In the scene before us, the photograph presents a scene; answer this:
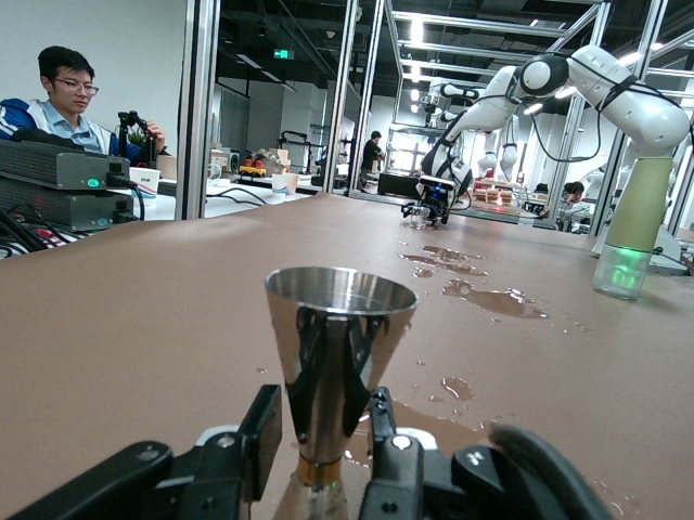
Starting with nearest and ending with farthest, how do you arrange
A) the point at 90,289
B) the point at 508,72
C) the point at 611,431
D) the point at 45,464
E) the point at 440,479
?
the point at 440,479 < the point at 45,464 < the point at 611,431 < the point at 90,289 < the point at 508,72

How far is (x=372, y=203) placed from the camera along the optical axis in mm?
1808

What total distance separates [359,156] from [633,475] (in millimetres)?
2361

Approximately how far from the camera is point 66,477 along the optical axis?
0.19 m

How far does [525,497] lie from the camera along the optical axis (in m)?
0.09

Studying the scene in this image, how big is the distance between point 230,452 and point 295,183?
1793 millimetres

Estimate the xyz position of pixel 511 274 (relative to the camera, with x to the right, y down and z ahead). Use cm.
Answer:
(29.7, 1.8, 77.6)

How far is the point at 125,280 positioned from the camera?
17.74 inches

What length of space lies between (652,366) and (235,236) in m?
0.63

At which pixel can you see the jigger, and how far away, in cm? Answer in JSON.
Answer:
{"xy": [337, 324], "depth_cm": 10.8}

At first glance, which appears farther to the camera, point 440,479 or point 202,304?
point 202,304

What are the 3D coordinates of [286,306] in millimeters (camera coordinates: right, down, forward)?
(-17, 11, 111)

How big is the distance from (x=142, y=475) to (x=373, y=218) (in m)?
1.22

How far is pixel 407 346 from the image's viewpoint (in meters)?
0.39

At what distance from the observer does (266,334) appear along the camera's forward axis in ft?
1.22

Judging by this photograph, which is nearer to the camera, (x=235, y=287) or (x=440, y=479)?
(x=440, y=479)

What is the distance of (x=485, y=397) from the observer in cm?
31.7

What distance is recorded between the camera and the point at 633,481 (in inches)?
9.65
